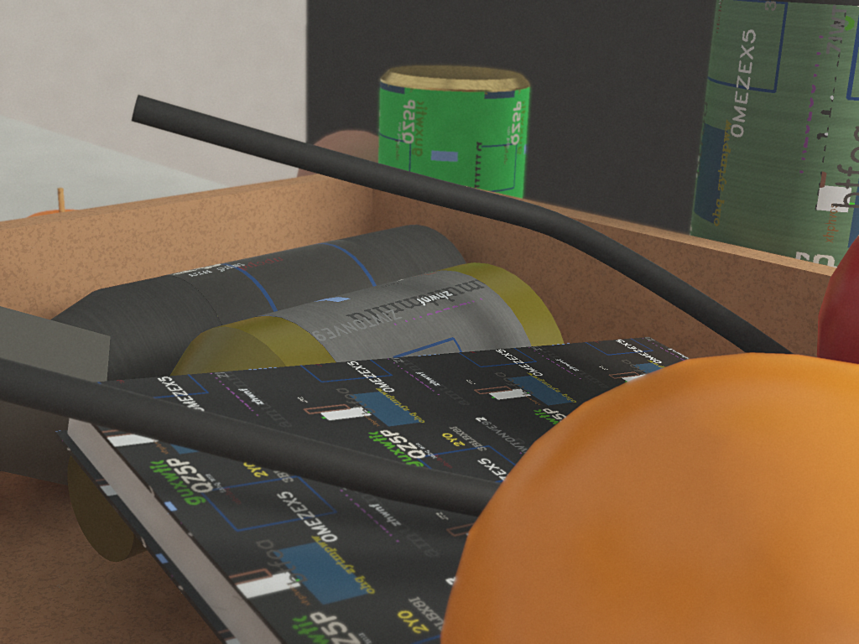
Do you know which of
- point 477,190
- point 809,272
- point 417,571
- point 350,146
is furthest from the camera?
point 350,146

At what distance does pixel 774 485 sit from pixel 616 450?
17mm

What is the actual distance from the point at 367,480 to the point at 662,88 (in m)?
2.537

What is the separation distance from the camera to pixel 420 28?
2.766 metres

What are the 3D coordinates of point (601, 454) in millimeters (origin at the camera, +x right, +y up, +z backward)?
(18, -14, -114)

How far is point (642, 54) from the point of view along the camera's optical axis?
259.6cm

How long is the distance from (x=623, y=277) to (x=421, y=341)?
11.8cm

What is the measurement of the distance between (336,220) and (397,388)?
0.212 metres

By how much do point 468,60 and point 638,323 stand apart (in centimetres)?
243.8

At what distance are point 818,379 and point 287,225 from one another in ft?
1.147

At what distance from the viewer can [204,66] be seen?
1.499 metres

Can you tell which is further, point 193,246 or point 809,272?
point 193,246

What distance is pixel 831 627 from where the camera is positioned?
3.70 inches

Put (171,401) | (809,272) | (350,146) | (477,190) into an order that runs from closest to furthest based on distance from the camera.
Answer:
(171,401) → (477,190) → (809,272) → (350,146)

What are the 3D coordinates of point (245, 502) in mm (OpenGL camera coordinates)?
(-34, -33, -201)

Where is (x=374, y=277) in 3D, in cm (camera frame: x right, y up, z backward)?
(-2.0, 1.6, -39.4)

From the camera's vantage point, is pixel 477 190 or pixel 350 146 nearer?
pixel 477 190

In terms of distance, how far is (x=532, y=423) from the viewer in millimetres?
265

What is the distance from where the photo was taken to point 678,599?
0.099 m

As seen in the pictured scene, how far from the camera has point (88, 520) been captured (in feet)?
0.894

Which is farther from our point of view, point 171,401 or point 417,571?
point 171,401

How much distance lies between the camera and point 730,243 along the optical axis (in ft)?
1.247

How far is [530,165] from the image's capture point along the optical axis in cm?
276.8
